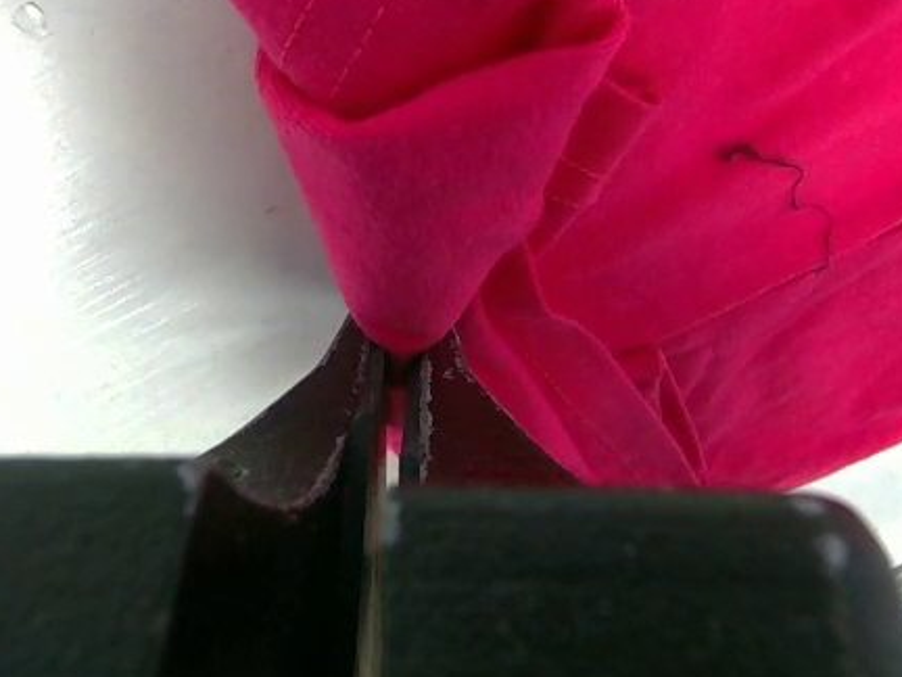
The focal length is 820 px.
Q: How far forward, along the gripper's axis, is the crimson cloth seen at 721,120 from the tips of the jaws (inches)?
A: In the pointing direction, the distance still to close between the jaws and the crimson cloth seen at 721,120 is 1.1 in.
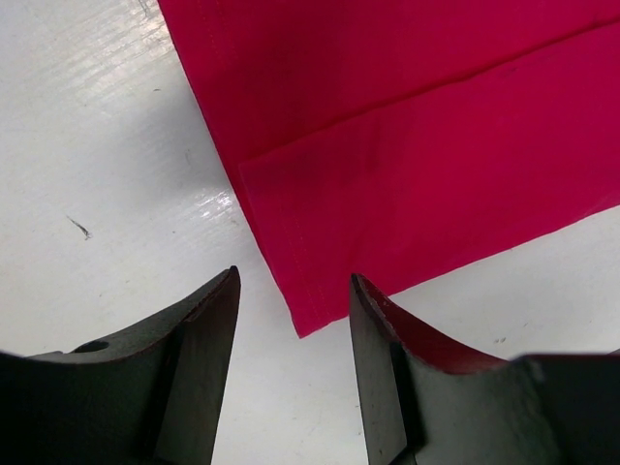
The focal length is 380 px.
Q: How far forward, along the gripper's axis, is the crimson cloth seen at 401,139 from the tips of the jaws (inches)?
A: In the pointing direction, the distance still to close between the jaws and the crimson cloth seen at 401,139 is 2.9 in.
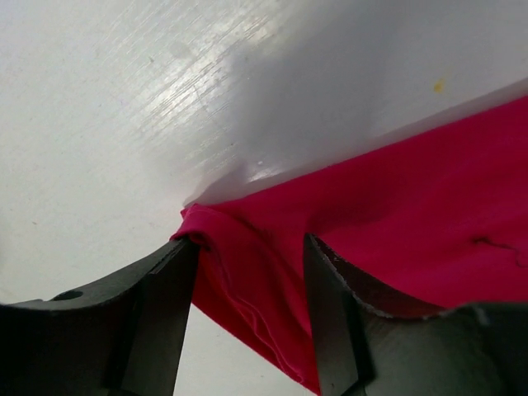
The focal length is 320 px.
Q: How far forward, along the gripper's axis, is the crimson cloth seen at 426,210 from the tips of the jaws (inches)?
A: In the pointing direction, the distance still to close between the jaws and the crimson cloth seen at 426,210 is 0.3 in.
